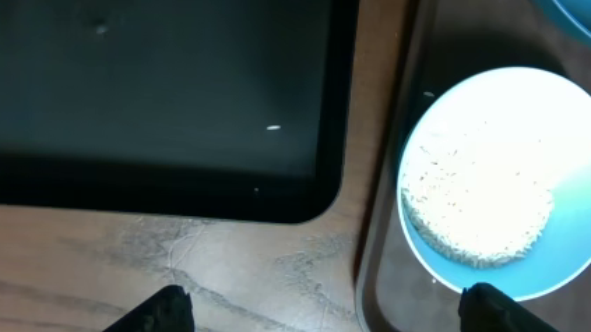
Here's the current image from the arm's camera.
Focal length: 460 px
Using depth, how far is the point at (257,78) from the point at (259,261), in mm? Tell me briefly. About 107 millimeters.
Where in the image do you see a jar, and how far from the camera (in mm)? There isn't a jar in this view.
